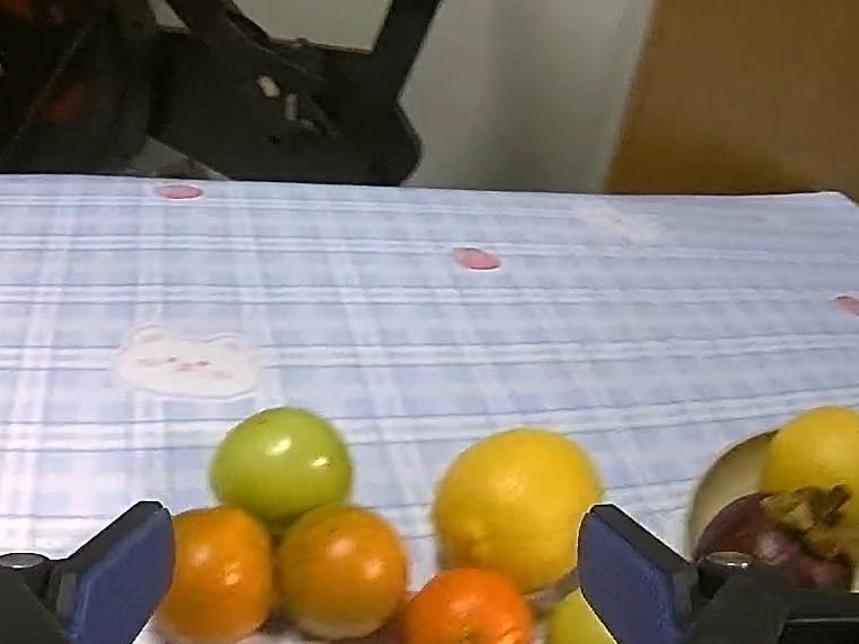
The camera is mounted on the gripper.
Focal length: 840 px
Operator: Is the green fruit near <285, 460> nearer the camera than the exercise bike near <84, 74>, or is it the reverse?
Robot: the green fruit
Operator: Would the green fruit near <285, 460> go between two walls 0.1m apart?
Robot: yep
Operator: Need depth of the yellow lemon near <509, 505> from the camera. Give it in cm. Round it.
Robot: 25cm
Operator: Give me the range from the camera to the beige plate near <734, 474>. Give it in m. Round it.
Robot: 0.30m
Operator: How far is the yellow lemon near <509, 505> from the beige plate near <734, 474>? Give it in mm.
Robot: 114mm
